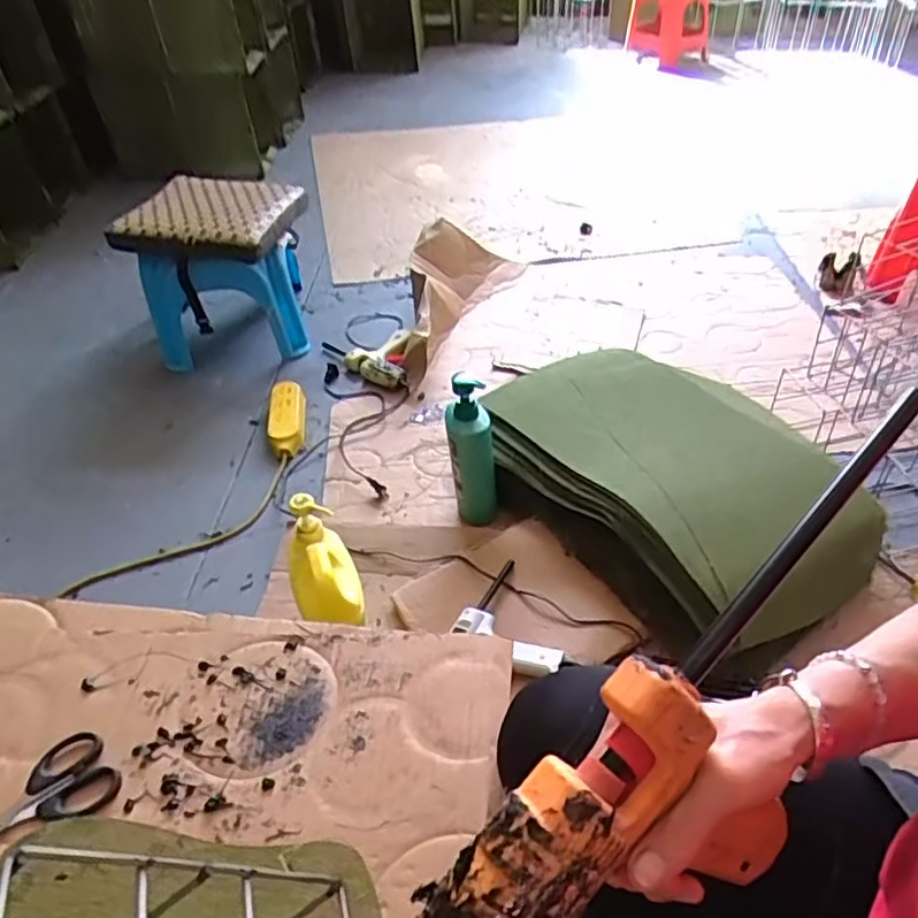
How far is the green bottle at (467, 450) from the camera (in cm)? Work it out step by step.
Endpoints: (460, 373), (482, 525)
Actual size ≈ 23.6 cm
Size in pixels = √((482 − 460)² + (525 − 373)²) = 154 px
Focal length ≈ 710 px
Depth = focal length × actual size / size in pixels = 710 × 23.6 / 154 = 108.8 cm
